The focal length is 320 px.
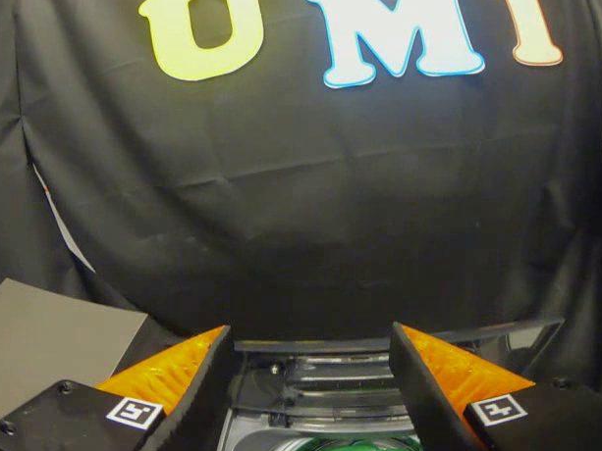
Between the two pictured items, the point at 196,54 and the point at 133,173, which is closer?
the point at 196,54

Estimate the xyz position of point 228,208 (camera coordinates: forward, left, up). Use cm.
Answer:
(81.8, 18.9, 5.0)

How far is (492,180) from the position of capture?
2.294ft

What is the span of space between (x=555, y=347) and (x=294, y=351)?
100.3 cm

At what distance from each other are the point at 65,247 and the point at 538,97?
143.6 cm

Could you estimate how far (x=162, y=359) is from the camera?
11.3cm

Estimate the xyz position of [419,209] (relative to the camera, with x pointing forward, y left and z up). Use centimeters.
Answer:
(75.2, -29.1, 4.4)

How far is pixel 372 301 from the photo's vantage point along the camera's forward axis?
3.021 feet

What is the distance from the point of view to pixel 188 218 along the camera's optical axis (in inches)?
33.44

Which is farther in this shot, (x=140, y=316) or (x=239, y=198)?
(x=239, y=198)

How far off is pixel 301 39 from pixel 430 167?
0.447 meters

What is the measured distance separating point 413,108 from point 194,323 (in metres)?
1.026

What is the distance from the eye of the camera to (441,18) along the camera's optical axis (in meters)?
0.505

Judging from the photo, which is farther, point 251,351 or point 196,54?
point 196,54

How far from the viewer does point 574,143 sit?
603mm

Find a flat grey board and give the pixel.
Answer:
(38, 346)

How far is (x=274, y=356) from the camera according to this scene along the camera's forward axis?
0.263m

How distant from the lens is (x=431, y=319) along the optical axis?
0.954 m
